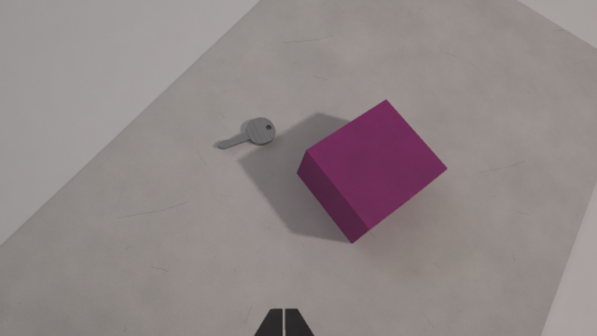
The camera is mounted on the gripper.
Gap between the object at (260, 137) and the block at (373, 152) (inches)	1.1 inches
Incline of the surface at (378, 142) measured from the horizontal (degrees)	0°
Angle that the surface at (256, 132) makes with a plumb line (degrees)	90°
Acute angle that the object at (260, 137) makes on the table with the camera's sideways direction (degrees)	26°
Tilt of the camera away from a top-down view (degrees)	25°
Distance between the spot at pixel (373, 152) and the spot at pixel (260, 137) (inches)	3.1 inches
